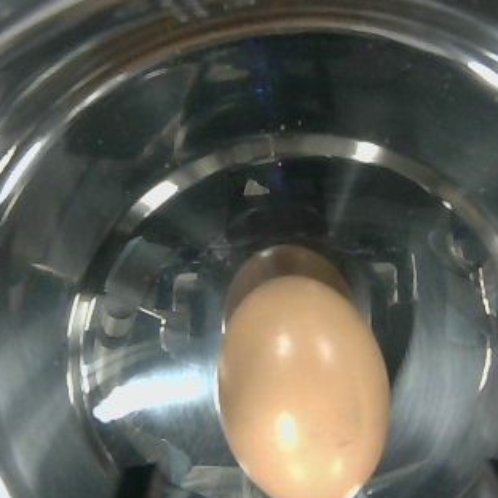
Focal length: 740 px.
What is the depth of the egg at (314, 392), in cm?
16.9
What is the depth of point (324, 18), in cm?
15.9
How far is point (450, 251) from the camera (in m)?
0.206
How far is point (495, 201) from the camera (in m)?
0.196
